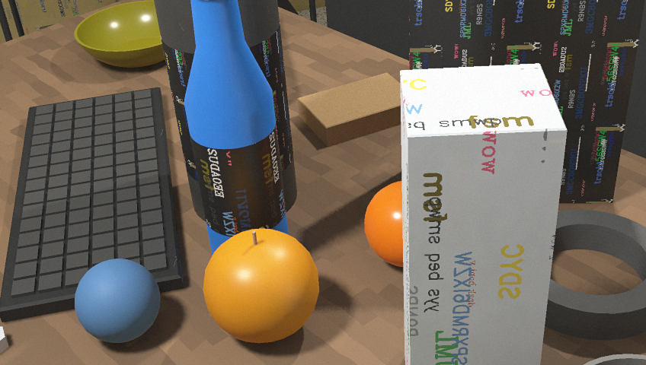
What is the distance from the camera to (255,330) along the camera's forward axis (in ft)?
1.779

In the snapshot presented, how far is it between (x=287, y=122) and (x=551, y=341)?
0.256 m

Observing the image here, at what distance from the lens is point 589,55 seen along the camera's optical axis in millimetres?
605

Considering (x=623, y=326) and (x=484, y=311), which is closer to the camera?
(x=484, y=311)

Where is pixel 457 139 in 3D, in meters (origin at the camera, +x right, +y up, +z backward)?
(0.061, 0.019, -0.386)

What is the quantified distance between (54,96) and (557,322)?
573mm

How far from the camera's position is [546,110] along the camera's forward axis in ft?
1.297

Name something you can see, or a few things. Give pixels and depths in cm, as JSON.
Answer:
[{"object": "bowl", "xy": [123, 35], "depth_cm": 98.0}]

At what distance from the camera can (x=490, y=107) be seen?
1.315 feet

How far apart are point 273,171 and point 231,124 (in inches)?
2.17

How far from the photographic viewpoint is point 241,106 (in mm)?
553

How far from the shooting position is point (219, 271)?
21.50 inches

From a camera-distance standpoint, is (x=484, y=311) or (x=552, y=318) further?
(x=552, y=318)

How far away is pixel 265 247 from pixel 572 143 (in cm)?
25.7

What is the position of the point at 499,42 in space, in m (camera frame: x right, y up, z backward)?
(0.125, 0.099, -0.604)

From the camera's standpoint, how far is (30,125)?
0.814 m

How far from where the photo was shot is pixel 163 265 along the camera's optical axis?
62.5 cm

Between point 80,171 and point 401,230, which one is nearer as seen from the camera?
point 401,230
